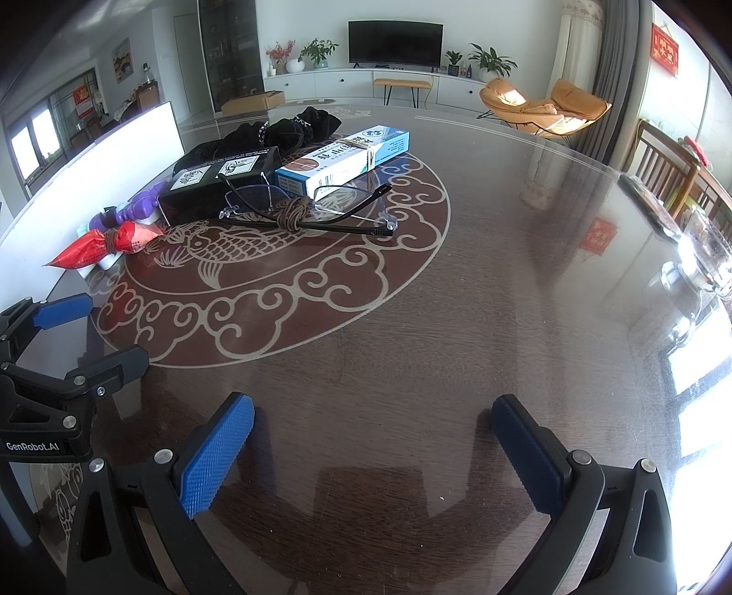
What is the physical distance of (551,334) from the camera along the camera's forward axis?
132mm

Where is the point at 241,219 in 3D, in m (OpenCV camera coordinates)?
(-0.097, -0.072, 0.190)

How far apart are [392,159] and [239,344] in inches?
8.78

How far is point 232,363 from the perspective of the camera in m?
0.123

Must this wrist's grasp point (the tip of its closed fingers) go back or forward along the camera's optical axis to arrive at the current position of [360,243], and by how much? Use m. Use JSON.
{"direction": "forward", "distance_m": 0.041}

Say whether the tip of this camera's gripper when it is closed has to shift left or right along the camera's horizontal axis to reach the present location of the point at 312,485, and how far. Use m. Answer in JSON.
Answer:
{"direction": "left", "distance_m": 0.023}

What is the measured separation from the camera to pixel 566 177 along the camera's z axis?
26.3 centimetres

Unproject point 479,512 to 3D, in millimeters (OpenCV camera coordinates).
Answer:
(43, 78, 85)

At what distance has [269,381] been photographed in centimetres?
11.8

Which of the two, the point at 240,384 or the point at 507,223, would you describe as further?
the point at 507,223

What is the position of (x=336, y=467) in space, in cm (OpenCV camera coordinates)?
(-1.3, 5.9, 9.8)

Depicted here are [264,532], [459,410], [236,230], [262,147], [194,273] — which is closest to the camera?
[264,532]

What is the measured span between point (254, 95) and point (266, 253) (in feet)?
9.421

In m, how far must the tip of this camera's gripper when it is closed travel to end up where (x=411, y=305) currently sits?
0.048

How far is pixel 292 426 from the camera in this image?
0.107 meters

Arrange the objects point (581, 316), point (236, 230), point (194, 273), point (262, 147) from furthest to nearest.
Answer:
point (262, 147)
point (236, 230)
point (194, 273)
point (581, 316)

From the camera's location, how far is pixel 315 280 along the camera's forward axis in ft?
0.502

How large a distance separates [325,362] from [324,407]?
2.1 centimetres

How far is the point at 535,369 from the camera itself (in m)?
0.120

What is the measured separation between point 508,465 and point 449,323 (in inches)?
2.90

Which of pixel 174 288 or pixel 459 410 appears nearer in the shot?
pixel 459 410

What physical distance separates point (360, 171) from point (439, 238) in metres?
0.101

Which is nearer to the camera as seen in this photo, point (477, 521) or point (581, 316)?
point (477, 521)

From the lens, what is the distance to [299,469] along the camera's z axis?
0.317 feet

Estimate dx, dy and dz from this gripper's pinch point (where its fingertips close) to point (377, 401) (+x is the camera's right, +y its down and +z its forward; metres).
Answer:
(0.002, -0.001, -0.015)

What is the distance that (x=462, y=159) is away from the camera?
25.5cm

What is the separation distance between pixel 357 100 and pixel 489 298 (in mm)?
2780
